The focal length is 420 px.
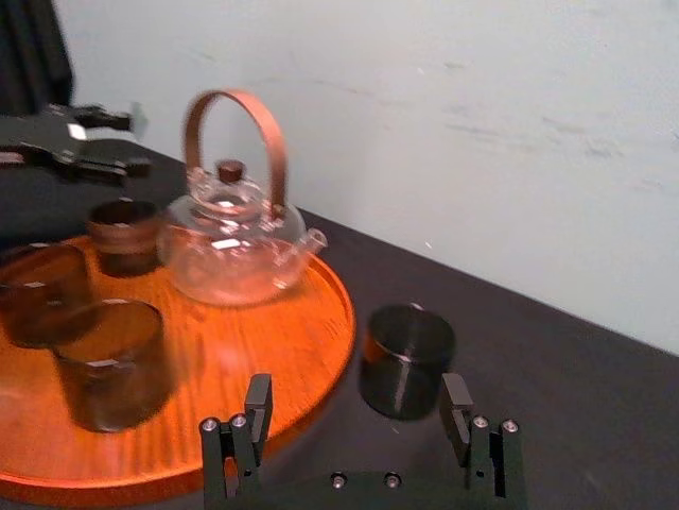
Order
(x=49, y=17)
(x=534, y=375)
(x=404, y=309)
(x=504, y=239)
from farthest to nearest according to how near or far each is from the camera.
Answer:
(x=49, y=17)
(x=504, y=239)
(x=534, y=375)
(x=404, y=309)

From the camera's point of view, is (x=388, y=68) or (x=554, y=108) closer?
(x=554, y=108)

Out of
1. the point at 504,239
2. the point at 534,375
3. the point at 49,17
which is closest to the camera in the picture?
the point at 534,375

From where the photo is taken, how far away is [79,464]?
0.822 ft

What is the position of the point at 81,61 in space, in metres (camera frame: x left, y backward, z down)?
(0.551, -0.875, -0.424)

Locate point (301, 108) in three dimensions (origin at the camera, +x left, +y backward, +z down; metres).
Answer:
(0.056, -0.587, -0.215)

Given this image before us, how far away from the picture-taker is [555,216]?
0.445 meters

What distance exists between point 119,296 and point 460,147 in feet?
1.296

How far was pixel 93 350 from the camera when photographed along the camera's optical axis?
294 millimetres

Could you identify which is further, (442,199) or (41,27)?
(41,27)

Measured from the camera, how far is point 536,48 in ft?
1.324

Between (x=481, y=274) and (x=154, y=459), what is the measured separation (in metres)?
0.401

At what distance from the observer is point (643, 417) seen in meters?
0.334

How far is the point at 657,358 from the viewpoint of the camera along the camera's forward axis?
0.403 metres

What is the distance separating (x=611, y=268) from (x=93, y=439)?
0.482m

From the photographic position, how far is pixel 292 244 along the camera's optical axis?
38.3 cm

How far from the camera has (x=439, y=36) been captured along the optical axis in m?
0.450

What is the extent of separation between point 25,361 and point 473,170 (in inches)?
18.19

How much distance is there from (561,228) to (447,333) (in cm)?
21.5

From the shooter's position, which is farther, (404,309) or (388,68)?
(388,68)

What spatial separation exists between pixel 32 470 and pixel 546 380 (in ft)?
1.242

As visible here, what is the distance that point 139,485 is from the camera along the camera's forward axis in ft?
0.741

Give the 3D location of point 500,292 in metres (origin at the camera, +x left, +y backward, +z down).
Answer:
(-0.184, -0.483, 0.036)
